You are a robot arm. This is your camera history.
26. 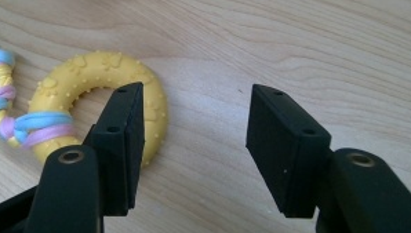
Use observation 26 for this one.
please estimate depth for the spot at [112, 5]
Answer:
Somewhere near 18.0 centimetres.
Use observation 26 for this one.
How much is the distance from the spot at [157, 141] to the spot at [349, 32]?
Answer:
Best guess: 13.5 centimetres.
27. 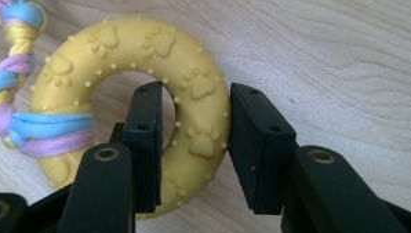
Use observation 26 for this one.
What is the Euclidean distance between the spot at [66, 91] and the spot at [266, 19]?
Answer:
~12.5 centimetres
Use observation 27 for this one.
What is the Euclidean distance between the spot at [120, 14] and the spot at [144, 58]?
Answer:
Best guess: 7.3 centimetres.
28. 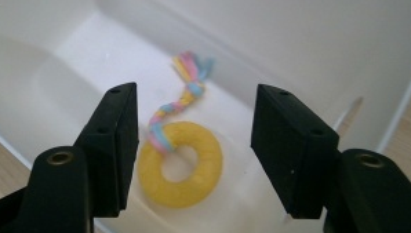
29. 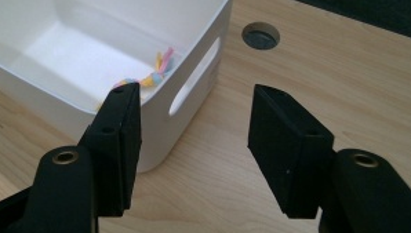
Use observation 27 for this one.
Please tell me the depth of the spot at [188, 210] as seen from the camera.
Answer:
Looks like 13.6 centimetres.
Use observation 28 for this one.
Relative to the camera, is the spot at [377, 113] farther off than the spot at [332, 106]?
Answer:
No.
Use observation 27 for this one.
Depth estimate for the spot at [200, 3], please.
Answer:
15.2 centimetres or so.
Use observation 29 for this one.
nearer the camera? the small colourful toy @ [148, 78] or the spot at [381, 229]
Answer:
The spot at [381, 229], I think.
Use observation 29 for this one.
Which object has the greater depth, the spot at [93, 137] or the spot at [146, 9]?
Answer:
The spot at [146, 9], it's more distant.
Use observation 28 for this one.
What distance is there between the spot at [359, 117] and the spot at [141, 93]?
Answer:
Roughly 18.4 centimetres.
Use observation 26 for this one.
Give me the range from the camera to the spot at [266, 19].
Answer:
Approximately 18.7 centimetres.
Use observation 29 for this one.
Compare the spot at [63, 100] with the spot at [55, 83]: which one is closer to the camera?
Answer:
I'd say the spot at [63, 100].
